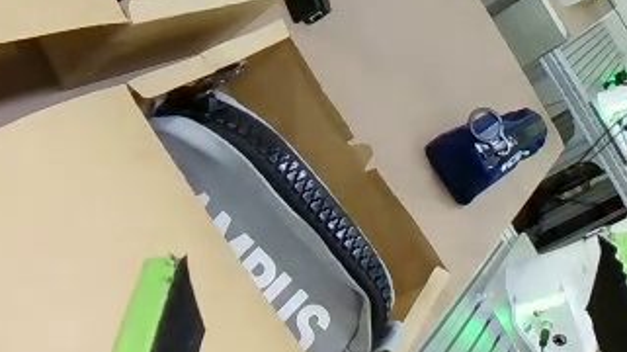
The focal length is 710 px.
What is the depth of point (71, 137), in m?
0.33
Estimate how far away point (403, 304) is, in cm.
54.1
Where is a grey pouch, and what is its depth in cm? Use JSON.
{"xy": [315, 266], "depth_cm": 39.7}
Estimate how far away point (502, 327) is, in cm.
98.4
